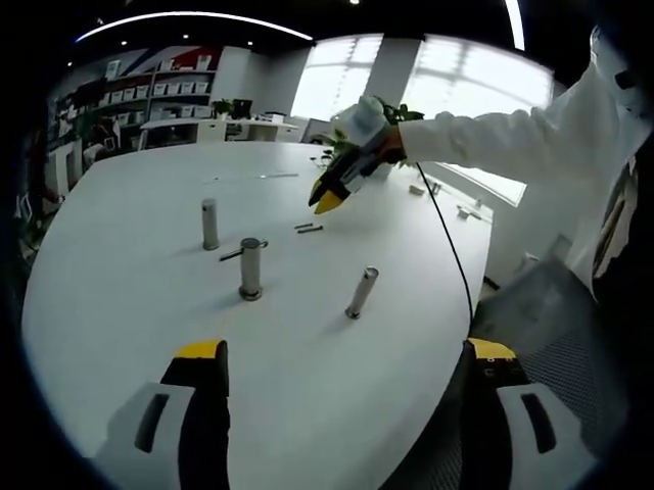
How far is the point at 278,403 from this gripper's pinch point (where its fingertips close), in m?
0.08

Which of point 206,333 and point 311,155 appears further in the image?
point 311,155

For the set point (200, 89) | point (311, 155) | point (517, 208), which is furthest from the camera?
point (200, 89)

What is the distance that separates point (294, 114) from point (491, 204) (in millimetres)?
3778

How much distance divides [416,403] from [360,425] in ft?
0.20

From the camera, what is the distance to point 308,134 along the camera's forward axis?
194.5 cm

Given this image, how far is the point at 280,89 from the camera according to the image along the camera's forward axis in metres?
3.69

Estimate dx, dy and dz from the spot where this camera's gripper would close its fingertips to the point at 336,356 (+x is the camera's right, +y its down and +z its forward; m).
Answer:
(-0.008, 0.043, 0.072)

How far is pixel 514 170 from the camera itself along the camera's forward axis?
0.778 ft

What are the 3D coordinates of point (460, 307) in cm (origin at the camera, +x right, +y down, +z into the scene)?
(19.1, 9.3, 29.9)

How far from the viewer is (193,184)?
400 mm

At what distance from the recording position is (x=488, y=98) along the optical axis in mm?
1539

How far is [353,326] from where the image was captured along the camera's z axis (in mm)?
224

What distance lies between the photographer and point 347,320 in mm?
230

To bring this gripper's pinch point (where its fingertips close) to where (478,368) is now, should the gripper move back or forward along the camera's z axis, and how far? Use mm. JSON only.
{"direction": "back", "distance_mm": 46}

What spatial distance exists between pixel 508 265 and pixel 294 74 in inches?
196.88

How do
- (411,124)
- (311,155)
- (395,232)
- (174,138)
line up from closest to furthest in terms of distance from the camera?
(411,124)
(395,232)
(311,155)
(174,138)

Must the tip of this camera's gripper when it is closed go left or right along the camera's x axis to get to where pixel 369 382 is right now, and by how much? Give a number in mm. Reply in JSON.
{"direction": "right", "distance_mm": 23}

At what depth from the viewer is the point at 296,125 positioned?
11.817ft

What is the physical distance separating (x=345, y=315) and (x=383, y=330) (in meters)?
0.05

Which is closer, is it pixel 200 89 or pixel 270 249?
pixel 270 249

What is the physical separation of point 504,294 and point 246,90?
5868 mm

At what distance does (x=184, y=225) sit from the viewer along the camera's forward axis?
27.6 cm

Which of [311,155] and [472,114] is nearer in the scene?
[311,155]

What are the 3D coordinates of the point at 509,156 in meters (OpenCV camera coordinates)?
(0.249, -0.137, 0.225)

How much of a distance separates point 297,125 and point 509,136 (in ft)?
13.70

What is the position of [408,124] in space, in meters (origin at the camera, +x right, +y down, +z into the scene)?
(0.106, -0.198, 0.288)
